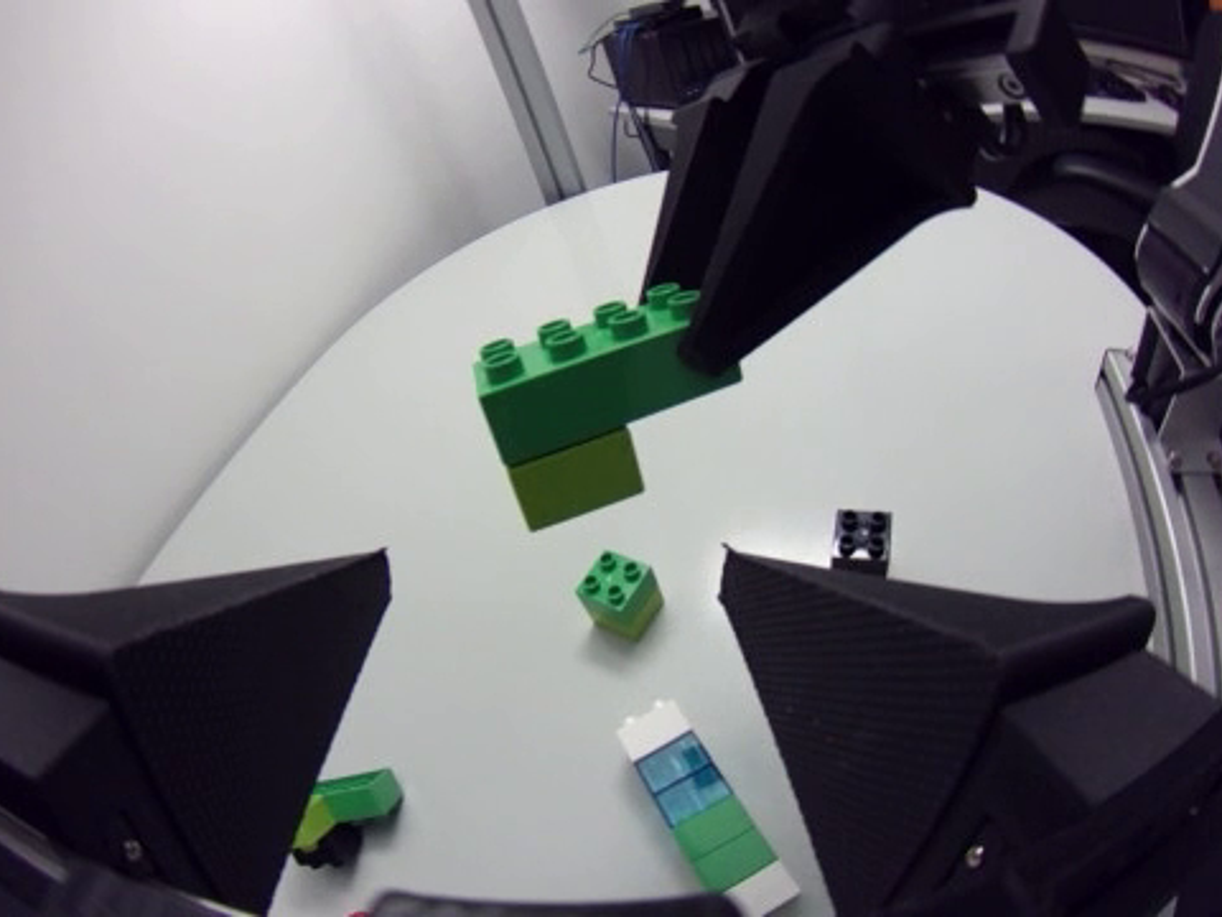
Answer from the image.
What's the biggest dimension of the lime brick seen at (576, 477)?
3.1 centimeters
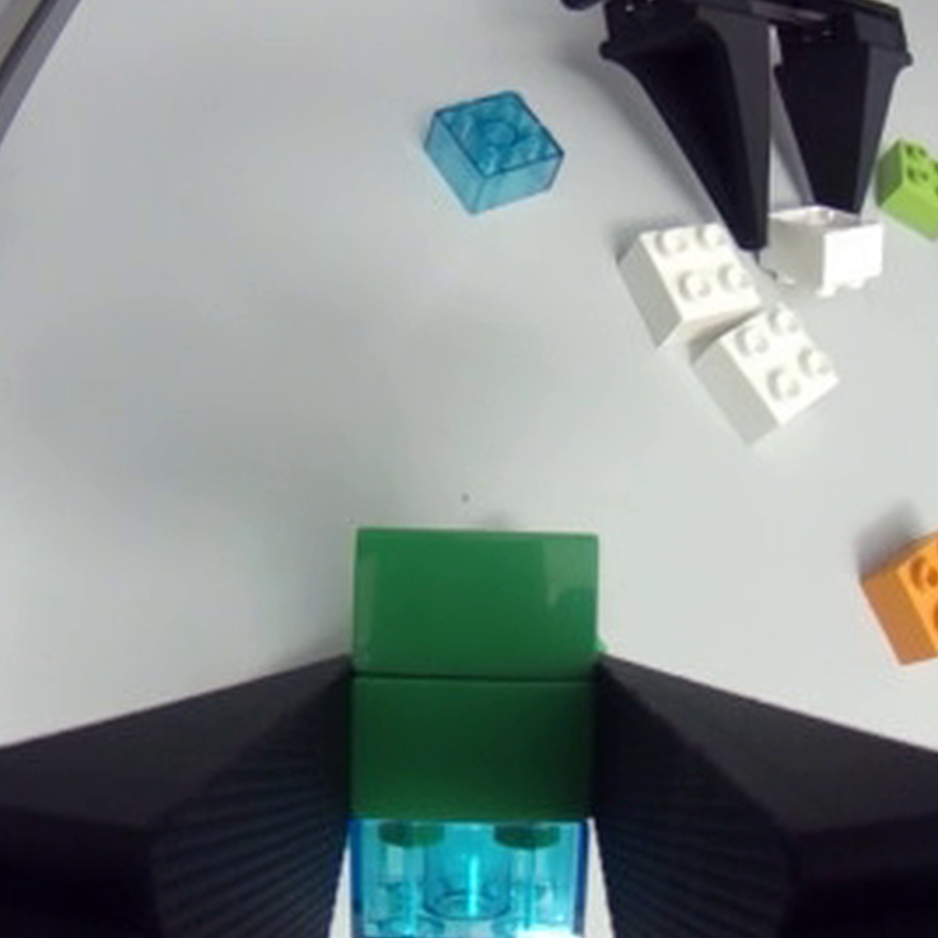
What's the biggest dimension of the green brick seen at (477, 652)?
3.1 centimeters
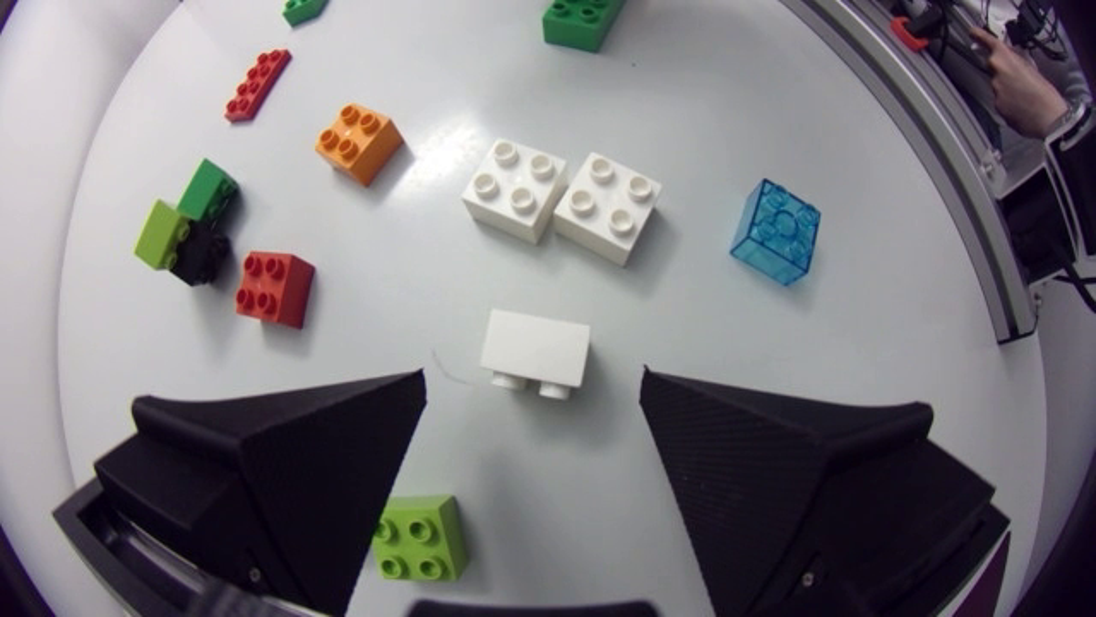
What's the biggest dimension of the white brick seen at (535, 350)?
3.2 centimeters
